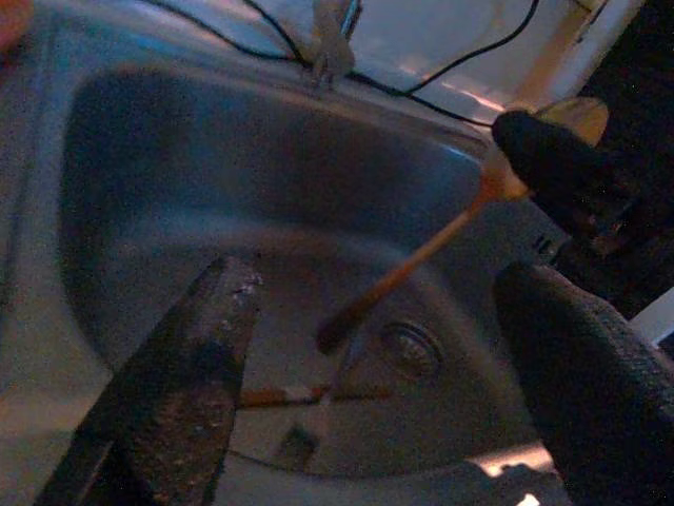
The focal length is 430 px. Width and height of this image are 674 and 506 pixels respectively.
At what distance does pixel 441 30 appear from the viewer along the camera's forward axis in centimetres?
52.3

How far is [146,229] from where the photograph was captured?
38.4 cm

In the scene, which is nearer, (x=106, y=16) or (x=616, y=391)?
(x=616, y=391)

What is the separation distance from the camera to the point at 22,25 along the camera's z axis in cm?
27.3

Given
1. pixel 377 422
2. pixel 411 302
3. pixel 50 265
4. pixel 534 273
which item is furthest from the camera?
pixel 411 302

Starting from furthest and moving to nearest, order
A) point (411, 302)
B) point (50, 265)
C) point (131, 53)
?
point (411, 302)
point (131, 53)
point (50, 265)

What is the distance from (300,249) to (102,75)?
0.267 metres

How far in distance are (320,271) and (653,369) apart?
445 millimetres

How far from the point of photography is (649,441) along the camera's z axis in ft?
0.199

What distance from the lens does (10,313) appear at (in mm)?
141

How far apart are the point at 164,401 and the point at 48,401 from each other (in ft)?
0.308

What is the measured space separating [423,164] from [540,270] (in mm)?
437

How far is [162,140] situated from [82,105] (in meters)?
0.096

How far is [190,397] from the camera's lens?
0.209ft

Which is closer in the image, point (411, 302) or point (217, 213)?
point (217, 213)

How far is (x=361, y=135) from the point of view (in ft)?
1.509

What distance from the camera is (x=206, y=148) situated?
394mm

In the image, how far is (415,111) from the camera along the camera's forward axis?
54.1 cm

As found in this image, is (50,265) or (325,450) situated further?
(325,450)

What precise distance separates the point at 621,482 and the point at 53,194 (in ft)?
0.730

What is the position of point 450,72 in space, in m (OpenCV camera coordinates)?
(0.148, -0.249, 0.571)

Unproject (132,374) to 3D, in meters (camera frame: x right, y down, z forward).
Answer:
(-0.031, 0.018, 0.064)

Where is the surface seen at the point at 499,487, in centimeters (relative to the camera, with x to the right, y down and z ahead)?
(6.5, 9.4, 17.5)
